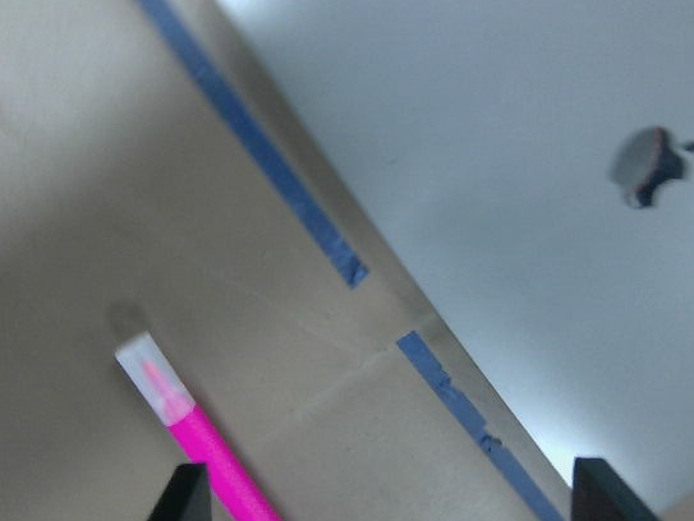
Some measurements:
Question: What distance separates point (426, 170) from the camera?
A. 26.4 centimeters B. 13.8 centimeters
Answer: A. 26.4 centimeters

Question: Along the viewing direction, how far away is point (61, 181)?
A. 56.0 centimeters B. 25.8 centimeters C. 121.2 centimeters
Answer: B. 25.8 centimeters

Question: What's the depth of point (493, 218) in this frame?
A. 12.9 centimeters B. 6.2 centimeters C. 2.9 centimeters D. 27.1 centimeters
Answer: D. 27.1 centimeters

